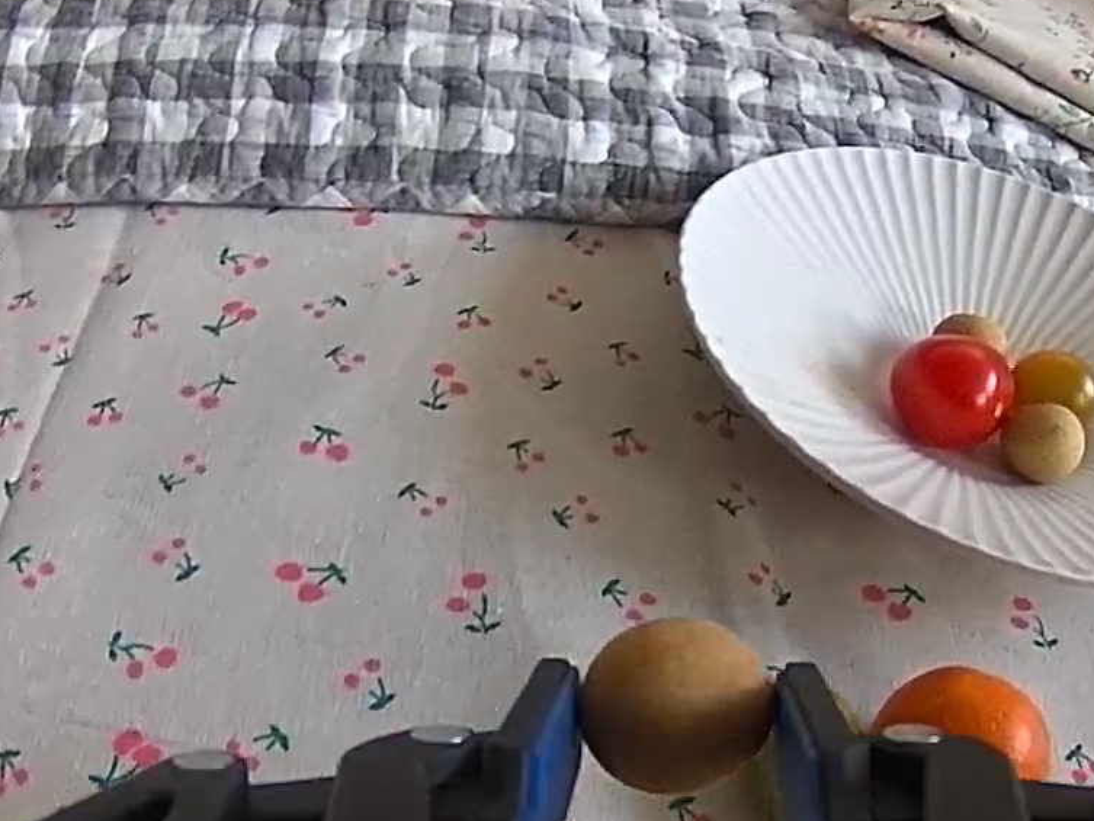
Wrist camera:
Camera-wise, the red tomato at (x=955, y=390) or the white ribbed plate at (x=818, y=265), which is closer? The red tomato
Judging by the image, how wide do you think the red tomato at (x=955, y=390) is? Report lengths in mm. Roughly 38 millimetres
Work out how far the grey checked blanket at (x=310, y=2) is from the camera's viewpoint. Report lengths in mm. Roughly 378 millimetres
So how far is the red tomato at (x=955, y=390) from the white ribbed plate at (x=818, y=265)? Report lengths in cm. Roughly 7.5 centimetres
